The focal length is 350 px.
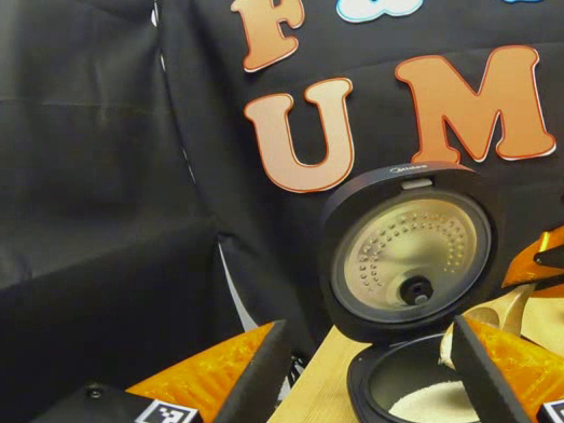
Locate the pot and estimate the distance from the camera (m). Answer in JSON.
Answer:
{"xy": [431, 405], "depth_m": 0.376}

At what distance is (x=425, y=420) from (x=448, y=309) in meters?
0.18

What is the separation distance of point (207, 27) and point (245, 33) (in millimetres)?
172

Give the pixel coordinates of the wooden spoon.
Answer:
[489, 315]

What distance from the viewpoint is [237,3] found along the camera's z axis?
894 mm

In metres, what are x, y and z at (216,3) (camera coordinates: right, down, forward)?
(-0.261, -0.753, 0.934)

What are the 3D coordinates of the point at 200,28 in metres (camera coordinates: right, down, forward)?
(-0.313, -0.676, 0.993)

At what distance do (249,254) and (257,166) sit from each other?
315 millimetres

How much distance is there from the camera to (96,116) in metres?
0.79

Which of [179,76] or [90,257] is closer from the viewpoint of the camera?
[90,257]

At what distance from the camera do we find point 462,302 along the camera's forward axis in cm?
41.1

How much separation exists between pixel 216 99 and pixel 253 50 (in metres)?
0.21

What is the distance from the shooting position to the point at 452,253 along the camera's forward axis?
39.1 cm

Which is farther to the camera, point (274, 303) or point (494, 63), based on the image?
point (274, 303)

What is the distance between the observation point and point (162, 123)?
1011 mm

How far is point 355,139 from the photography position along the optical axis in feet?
2.73

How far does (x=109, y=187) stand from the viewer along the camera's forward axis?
0.80 meters

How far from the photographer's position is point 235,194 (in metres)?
1.06

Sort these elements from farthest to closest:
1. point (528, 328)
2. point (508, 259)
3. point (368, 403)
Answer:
point (508, 259)
point (528, 328)
point (368, 403)
